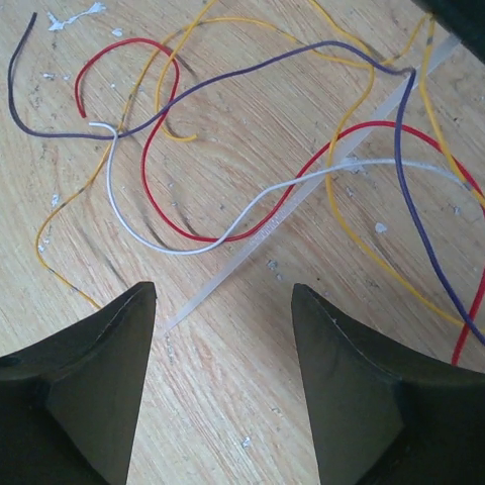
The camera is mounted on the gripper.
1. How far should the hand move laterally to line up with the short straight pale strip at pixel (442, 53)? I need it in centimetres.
Right 10.6 cm.
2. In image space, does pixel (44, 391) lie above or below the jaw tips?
Below.
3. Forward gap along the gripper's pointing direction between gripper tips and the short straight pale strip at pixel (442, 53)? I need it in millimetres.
112 mm.
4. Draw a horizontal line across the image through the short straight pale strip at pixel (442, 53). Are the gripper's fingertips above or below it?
Below.
